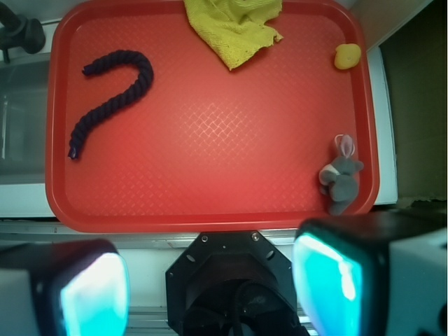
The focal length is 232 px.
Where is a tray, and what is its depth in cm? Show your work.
Pixel: (210, 209)
Edges: (48, 116), (374, 116)
Span in pixels = 374 - 48 = 326 px
Real span ≈ 41.5 cm
Depth = focal length * real span / span in pixels = 232 * 41.5 / 326 = 29.5 cm
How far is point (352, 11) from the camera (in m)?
0.30
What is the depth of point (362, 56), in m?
0.29
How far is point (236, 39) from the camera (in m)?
0.29
